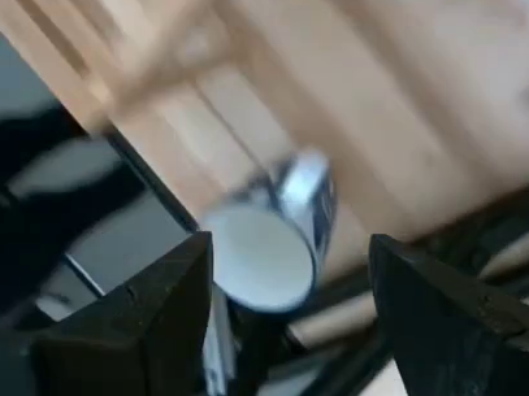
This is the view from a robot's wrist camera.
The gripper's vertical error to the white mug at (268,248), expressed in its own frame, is 7.7 centimetres down.
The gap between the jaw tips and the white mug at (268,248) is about 15.4 centimetres.
